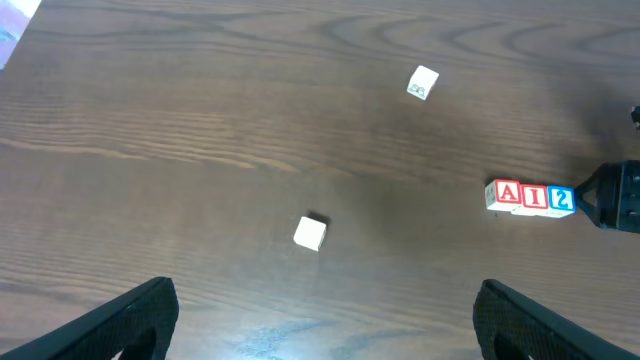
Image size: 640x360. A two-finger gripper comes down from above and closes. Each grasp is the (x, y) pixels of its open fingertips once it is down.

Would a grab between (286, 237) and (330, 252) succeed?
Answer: Yes

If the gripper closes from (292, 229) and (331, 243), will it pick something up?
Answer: Yes

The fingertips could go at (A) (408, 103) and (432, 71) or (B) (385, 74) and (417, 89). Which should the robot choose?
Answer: A

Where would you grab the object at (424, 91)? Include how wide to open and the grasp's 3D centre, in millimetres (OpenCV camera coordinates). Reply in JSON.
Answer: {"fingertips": [[405, 79], [437, 95]], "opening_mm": 52, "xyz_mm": [143, -136, 472]}

